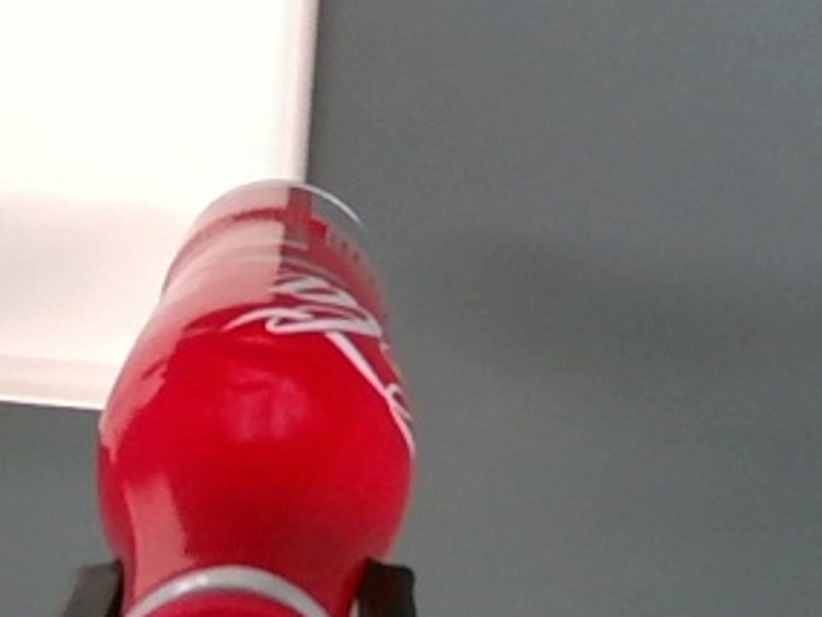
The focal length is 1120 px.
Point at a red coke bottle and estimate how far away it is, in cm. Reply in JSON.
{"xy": [258, 439], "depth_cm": 15.9}
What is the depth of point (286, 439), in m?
0.161
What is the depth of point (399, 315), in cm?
48.8
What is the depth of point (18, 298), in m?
0.489
